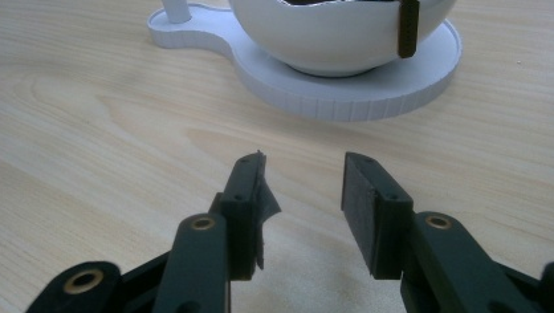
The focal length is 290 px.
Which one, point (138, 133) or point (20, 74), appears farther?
point (20, 74)

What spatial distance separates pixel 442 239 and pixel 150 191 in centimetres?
13.6

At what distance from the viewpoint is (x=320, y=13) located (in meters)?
0.130

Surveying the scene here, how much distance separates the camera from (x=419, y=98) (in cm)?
17.7

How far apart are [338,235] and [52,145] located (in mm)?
182

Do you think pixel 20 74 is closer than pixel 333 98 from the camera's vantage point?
No

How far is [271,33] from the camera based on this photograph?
0.151 m

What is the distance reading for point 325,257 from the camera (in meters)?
0.124

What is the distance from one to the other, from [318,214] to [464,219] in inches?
2.64

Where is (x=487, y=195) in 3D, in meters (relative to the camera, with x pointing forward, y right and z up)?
(0.139, 0.103, -0.019)

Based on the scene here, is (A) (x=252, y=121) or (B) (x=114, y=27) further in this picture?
(B) (x=114, y=27)

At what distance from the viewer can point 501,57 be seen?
0.214m

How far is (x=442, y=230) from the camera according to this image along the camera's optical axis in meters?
0.065

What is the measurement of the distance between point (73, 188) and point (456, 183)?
20.2 cm

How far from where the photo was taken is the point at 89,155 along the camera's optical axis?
0.564ft

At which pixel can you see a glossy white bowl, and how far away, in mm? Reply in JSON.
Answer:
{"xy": [342, 37], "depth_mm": 138}

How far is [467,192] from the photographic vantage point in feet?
0.463

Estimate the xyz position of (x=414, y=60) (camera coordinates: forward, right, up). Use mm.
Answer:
(193, 92, 65)
